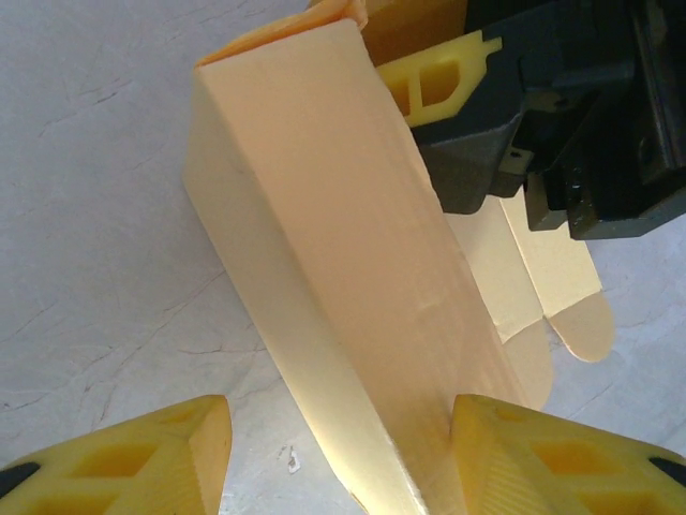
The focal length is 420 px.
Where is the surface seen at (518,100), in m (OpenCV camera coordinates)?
(0.038, -0.033, 0.088)

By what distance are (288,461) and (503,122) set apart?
0.16m

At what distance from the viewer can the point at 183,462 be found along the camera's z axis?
67mm

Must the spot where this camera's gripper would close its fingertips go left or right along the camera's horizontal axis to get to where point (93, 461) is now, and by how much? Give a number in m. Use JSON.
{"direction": "left", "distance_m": 0.040}

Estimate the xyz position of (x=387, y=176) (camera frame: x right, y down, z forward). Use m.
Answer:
(0.011, -0.018, 0.090)

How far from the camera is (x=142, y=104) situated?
0.540 feet

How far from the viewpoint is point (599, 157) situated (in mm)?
104

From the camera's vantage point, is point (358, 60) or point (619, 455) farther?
point (358, 60)

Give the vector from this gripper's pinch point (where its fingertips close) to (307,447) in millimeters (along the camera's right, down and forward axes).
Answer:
(-14, 49, 93)

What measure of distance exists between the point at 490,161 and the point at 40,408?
17.1cm

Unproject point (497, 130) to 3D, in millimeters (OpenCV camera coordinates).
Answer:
(35, -28, 90)

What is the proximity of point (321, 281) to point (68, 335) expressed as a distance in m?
0.12

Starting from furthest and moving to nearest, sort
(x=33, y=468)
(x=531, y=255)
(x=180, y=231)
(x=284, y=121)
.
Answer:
(x=531, y=255) → (x=180, y=231) → (x=284, y=121) → (x=33, y=468)

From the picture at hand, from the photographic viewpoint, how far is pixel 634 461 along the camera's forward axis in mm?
62

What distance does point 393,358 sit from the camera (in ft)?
0.29

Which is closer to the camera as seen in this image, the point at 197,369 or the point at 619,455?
the point at 619,455

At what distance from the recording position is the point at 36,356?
0.15 metres

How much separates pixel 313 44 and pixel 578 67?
54 mm

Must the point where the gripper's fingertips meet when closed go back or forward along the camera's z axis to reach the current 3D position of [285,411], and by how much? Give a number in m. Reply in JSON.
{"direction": "forward", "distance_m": 0.090}

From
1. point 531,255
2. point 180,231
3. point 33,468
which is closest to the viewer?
point 33,468

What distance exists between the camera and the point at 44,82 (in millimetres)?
153

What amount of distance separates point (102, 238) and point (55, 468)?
0.11m

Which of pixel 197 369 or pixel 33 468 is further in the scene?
pixel 197 369

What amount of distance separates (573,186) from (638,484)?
3.09 inches

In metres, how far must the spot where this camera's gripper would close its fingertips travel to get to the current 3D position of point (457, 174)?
0.07

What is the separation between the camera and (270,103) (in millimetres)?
81

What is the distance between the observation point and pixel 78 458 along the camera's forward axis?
65mm
